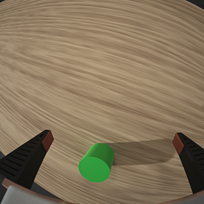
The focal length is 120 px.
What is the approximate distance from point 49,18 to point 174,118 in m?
0.314

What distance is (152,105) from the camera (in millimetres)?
164

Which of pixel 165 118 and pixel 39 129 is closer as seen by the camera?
pixel 165 118

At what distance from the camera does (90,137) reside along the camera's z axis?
0.186 m

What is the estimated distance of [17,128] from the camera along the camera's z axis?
0.739ft

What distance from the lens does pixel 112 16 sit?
17.0 centimetres

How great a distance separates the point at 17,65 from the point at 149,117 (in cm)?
29.3

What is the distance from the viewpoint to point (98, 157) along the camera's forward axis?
134 mm

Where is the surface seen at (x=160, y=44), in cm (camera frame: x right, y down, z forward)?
(9.3, -9.1, 15.6)

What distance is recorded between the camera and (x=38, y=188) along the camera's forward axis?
1.021m

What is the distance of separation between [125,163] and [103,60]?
0.557ft

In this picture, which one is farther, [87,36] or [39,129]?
[39,129]

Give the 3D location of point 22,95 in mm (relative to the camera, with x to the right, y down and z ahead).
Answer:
(-175, -13, 217)

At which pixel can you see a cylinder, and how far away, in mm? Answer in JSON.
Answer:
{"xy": [97, 163], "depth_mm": 134}

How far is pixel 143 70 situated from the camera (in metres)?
0.164

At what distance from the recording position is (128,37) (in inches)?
6.56

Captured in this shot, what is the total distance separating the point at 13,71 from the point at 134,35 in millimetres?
276
